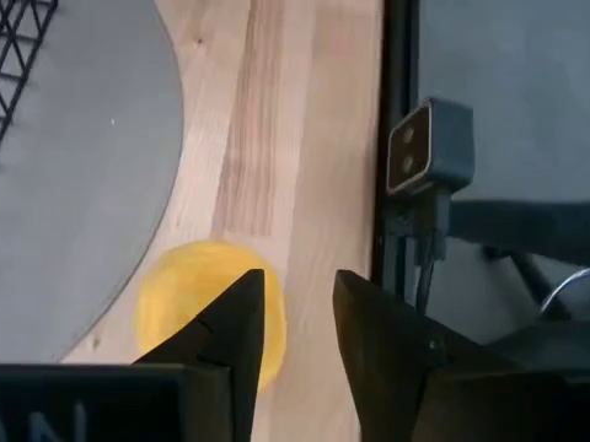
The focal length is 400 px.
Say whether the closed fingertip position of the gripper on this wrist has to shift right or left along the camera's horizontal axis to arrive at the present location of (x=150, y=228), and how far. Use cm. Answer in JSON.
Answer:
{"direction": "left", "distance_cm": 8.3}

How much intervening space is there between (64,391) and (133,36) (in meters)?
0.273

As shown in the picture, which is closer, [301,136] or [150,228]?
[150,228]

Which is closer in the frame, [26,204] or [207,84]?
[26,204]

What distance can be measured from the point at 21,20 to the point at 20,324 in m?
0.191

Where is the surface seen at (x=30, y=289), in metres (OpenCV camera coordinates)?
(-0.142, 0.036, 0.199)

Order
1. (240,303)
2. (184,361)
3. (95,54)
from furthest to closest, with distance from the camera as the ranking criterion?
(95,54) → (240,303) → (184,361)

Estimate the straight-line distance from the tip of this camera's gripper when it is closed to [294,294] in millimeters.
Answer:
120

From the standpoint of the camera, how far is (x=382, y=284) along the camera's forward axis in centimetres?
23.7

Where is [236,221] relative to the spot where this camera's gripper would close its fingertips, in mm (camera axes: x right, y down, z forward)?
(-35, -20, 123)

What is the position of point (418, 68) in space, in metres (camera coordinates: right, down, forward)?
(0.086, -0.108, 0.289)

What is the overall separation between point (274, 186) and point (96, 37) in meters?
0.152

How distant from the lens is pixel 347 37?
0.943 ft

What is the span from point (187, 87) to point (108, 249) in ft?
0.373

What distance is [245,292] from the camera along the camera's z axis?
0.089 metres

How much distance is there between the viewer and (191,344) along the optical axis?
0.064 metres

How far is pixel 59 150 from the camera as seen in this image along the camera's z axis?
0.730 feet

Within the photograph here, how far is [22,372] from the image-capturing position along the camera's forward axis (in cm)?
3.3

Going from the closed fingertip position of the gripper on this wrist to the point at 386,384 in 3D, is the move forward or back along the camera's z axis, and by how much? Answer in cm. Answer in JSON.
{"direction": "back", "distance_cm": 3.7}

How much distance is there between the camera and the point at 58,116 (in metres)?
0.228

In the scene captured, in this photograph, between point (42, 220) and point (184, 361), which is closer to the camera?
point (184, 361)

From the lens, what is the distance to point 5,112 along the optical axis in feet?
0.725

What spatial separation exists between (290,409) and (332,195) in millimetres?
126

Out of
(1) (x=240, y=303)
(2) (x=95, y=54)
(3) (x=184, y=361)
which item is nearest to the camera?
(3) (x=184, y=361)

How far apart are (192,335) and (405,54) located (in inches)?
10.95

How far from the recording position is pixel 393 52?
287mm

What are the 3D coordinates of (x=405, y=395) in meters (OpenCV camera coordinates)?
(0.018, 0.029, 0.066)
